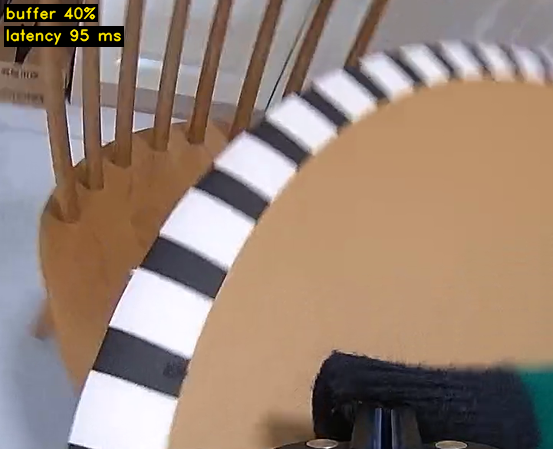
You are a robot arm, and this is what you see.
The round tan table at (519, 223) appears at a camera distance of 33.3 centimeters.
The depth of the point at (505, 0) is 104.4 centimeters.
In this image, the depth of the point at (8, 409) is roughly 81.2 centimeters.
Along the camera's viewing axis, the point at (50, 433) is 81.8 centimeters out.
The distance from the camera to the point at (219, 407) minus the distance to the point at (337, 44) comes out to -93.8 centimeters.
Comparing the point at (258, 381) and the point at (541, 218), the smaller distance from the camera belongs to the point at (258, 381).
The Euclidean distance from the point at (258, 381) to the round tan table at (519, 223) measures 20.6 centimeters.
